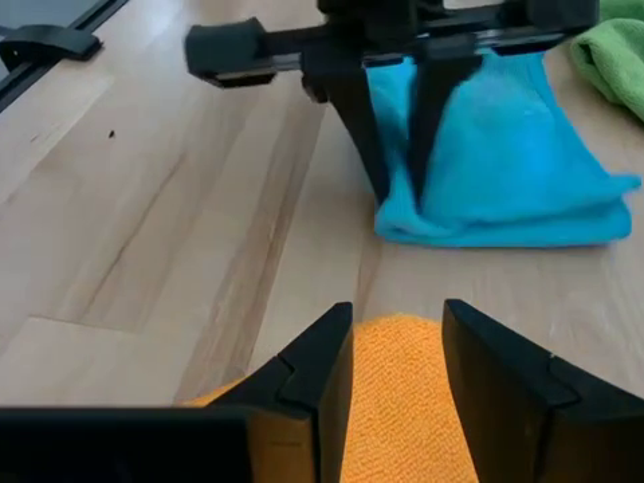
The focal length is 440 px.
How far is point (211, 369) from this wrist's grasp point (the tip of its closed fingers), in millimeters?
98

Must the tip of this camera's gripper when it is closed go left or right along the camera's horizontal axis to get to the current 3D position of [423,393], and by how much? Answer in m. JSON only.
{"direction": "right", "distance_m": 0.020}

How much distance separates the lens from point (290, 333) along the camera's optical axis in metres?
0.187

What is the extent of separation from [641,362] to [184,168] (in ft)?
0.818

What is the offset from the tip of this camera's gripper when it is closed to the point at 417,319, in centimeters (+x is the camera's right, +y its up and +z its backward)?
(2.4, -1.6, -8.3)

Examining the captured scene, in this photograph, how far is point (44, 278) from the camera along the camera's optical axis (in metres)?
0.200

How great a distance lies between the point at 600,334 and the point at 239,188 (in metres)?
0.195

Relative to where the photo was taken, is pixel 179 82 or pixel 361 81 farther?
pixel 179 82

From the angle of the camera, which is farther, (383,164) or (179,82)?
(179,82)

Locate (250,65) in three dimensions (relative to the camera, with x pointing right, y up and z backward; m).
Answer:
(-0.031, 0.076, -0.191)

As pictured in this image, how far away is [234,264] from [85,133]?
133mm

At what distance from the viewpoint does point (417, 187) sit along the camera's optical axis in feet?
0.713

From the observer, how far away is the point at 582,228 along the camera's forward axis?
22.0 cm

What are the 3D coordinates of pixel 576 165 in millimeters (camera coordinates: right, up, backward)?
(144, 43, -234)

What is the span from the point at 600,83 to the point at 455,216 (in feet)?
0.661

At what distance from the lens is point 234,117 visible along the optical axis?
28.0 centimetres

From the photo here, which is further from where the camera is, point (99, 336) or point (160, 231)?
point (160, 231)

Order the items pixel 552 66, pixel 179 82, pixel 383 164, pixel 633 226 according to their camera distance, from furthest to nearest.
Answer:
pixel 552 66, pixel 179 82, pixel 633 226, pixel 383 164

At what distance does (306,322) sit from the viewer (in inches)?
7.52

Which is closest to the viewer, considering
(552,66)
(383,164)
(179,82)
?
(383,164)

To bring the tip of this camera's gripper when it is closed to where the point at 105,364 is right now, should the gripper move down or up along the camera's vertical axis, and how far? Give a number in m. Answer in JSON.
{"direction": "down", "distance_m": 0.029}

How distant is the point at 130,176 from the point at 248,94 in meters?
0.100

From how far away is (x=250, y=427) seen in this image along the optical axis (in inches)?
1.38

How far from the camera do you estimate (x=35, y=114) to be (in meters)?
0.270

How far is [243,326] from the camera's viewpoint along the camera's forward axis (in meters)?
0.189

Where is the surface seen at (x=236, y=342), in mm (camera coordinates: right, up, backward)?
(-35, -42, -184)

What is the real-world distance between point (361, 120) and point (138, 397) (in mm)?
150
